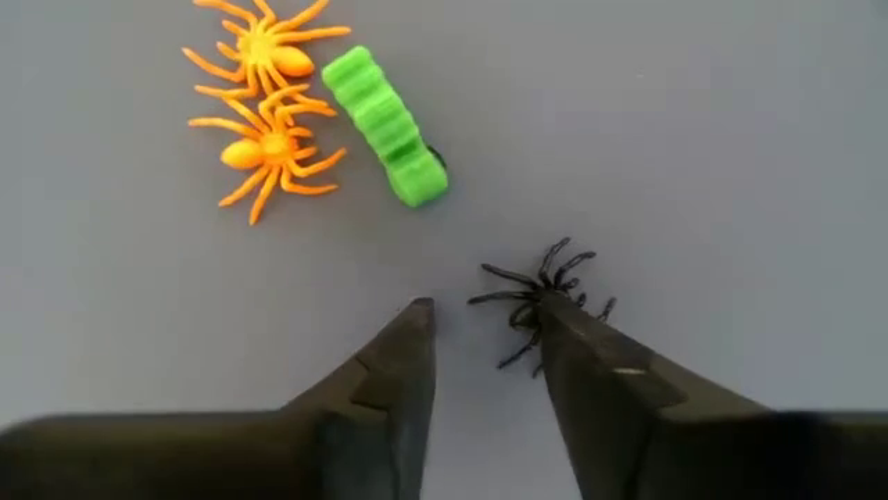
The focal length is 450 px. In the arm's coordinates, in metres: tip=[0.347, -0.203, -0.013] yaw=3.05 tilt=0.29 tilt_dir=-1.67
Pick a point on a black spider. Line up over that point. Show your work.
Black spider: pixel (539, 295)
Going straight down, the gripper lands at: (485, 323)
Gap right in the picture ≈ 0.012 m
Gap up in the picture ≈ 0.007 m
Picture right, in the arm's axes = (cos(yaw), sin(yaw)) = (cos(3.05), sin(3.05)) = (-0.996, 0.091)
Picture up, in the arm's axes = (-sin(yaw), cos(yaw)) = (-0.091, -0.996)
Move = gap right × picture right + gap up × picture up = 0.012 × (-0.996, 0.091) + 0.007 × (-0.091, -0.996) = (-0.013, -0.006) m
New position = tip + move = (0.347, -0.203) + (-0.013, -0.006) = (0.334, -0.209) m
Length of the move = √((-0.013)² + (-0.006)²) = 0.014 m
Lined up already (within 0.02 m)? 0.014 < 0.02, so yes
